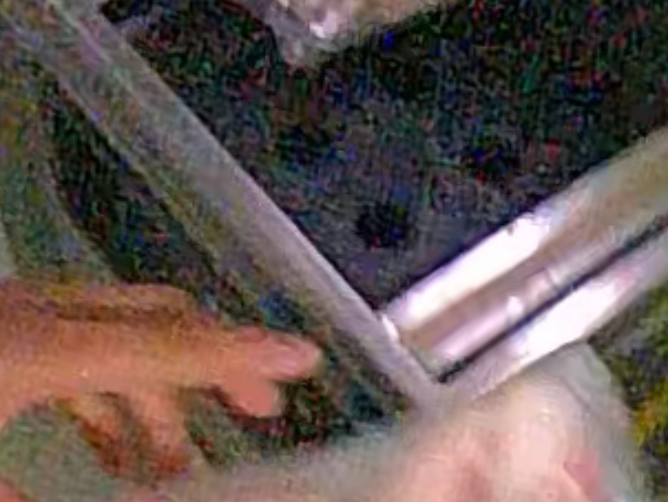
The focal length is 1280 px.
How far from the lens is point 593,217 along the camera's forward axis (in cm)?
81.6

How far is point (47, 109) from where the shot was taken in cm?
93.6

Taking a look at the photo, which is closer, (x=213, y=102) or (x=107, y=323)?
(x=107, y=323)

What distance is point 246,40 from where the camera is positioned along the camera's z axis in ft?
2.813

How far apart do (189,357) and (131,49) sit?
51.1cm

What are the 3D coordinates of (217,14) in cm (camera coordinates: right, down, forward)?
(-7.8, -15.7, 86.0)

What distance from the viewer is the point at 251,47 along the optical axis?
0.857 m

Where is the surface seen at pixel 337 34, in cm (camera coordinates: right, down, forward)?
(0.2, -14.2, 85.0)

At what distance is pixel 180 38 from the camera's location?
0.862 m

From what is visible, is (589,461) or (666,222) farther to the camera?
(666,222)

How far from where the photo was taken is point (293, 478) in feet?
1.313

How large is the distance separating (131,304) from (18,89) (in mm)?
580

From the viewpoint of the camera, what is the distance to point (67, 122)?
3.051 ft

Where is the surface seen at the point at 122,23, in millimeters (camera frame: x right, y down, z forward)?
(-140, -150, 852)

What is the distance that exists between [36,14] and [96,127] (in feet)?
0.288

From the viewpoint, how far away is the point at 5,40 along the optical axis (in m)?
0.929

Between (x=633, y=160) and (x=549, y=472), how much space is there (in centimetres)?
46.6

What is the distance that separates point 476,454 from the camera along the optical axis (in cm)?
39.9

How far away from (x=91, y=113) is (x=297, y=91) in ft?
0.515

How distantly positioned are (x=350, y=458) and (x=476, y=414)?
4.3cm
